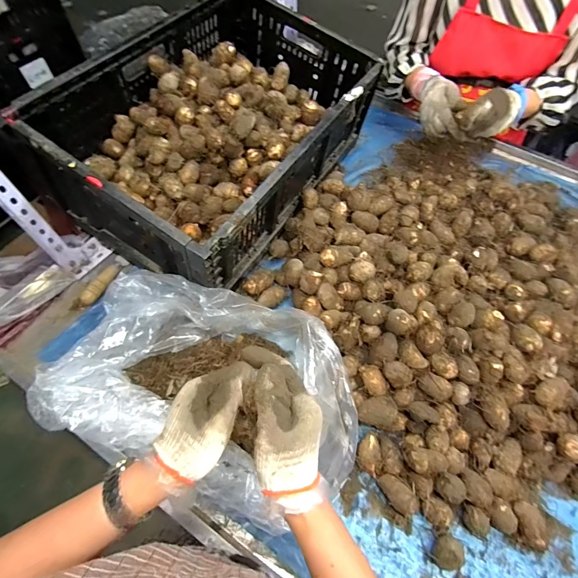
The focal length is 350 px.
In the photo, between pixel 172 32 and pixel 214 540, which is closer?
pixel 214 540

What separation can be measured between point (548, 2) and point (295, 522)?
99.8 cm

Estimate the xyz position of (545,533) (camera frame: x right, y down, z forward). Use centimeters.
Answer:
(35.8, 34.1, 48.7)

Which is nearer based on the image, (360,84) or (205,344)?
(205,344)

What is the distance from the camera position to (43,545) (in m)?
0.299

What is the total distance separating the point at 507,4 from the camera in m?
0.694

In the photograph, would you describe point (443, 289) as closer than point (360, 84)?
Yes

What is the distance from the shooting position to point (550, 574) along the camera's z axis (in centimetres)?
48.7

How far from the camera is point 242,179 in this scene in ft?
2.390

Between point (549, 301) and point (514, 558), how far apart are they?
41.1 cm

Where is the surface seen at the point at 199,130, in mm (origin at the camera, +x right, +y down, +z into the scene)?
(-174, -310, 686)

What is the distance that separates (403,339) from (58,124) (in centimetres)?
70.3

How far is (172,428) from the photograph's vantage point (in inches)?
13.17

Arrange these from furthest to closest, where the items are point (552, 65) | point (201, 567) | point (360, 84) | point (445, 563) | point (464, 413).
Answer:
point (552, 65)
point (360, 84)
point (464, 413)
point (445, 563)
point (201, 567)

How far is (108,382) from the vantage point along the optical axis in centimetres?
54.7

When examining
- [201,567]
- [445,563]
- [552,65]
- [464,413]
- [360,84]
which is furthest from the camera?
[552,65]

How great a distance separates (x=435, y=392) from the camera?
543 millimetres

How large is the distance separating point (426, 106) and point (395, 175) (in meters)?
0.156

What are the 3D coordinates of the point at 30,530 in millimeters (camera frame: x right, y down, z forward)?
(-221, 206, 312)

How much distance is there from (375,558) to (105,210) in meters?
0.697

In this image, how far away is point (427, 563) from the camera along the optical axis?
1.620 feet

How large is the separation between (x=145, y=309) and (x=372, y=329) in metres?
0.375

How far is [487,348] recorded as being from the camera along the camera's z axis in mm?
559
